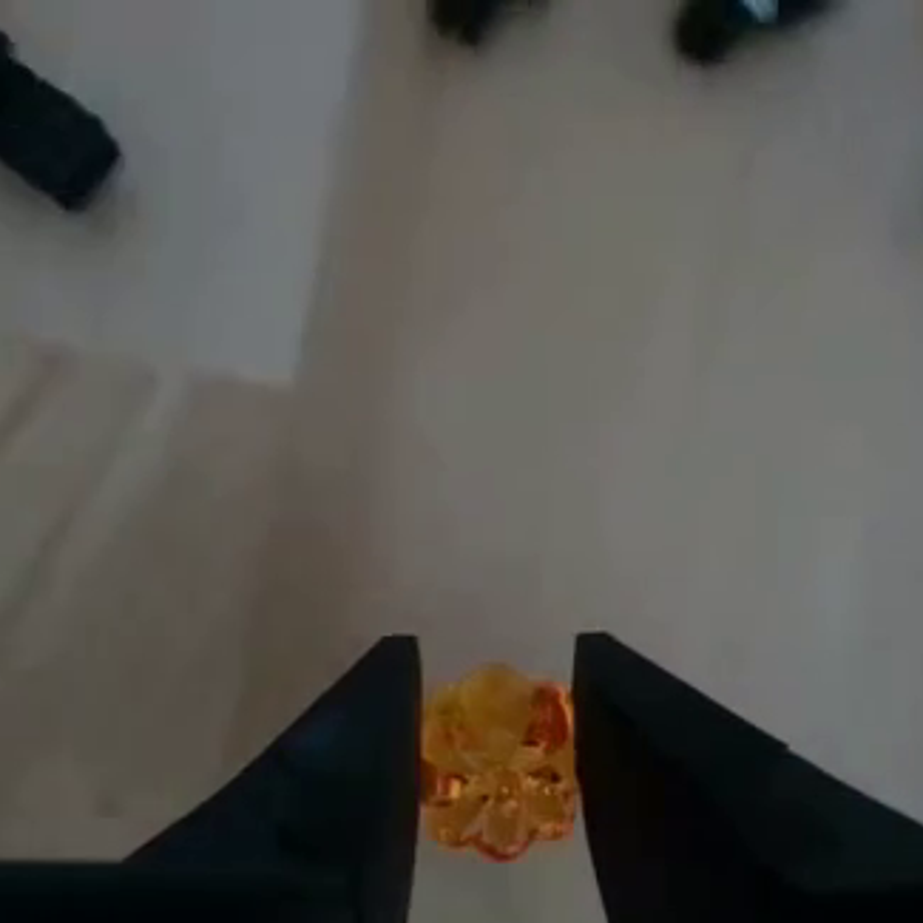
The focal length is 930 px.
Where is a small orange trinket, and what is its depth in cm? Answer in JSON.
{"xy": [498, 765], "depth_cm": 9.8}
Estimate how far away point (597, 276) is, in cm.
14.0
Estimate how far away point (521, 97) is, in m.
0.138
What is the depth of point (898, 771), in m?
0.146
